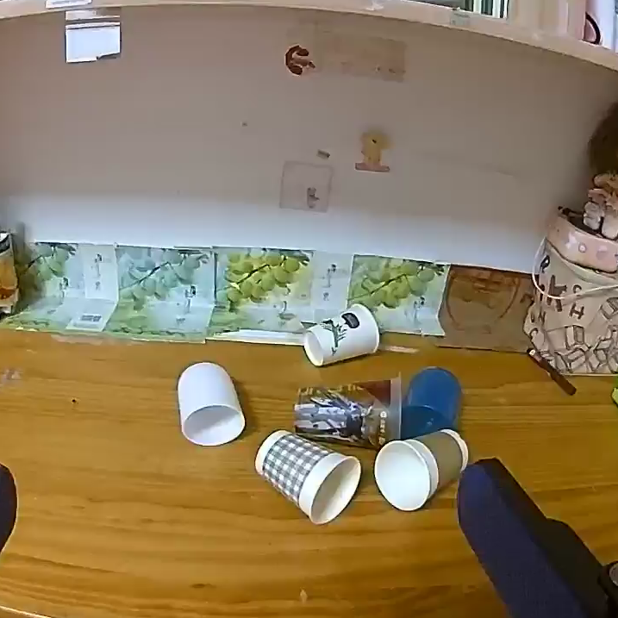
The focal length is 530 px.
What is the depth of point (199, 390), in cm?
57.0
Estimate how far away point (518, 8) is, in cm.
44.2
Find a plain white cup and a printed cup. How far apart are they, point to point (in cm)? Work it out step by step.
Plain white cup: at (209, 406), depth ≈ 54.5 cm
Printed cup: at (342, 336), depth ≈ 68.4 cm
Difference across the image ≈ 18.2 cm
Depth difference = 68.4 - 54.5 = 13.9 cm
Straight-line distance = √(difference across the image² + depth difference²) = √(18.2² + 13.9²) = 22.9 cm
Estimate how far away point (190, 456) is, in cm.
55.2
